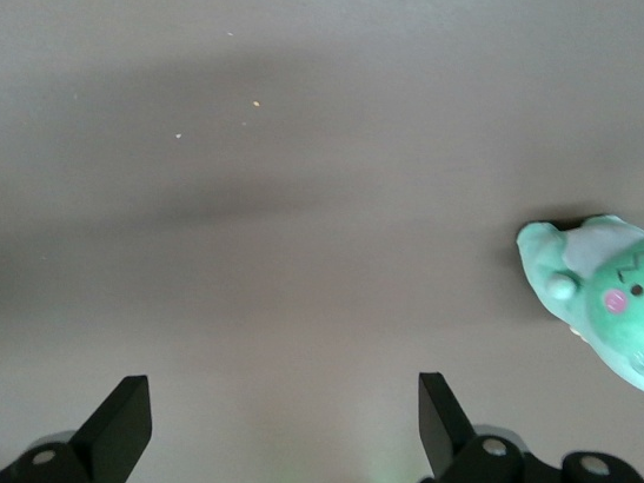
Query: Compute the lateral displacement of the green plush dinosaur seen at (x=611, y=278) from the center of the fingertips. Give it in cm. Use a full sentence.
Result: To be in line with the green plush dinosaur seen at (x=611, y=278), the fingertips should slide 23.3 cm to the right.
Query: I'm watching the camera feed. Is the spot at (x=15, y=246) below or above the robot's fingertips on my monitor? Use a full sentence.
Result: The spot at (x=15, y=246) appears above the robot's fingertips in the image.
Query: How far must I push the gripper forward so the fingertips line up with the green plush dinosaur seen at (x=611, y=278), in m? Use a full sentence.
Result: In the pointing direction, the distance still to close between the jaws and the green plush dinosaur seen at (x=611, y=278) is 0.170 m.
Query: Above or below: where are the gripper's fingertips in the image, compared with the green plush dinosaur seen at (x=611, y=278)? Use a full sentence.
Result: In the image, the gripper's fingertips are below the green plush dinosaur seen at (x=611, y=278).
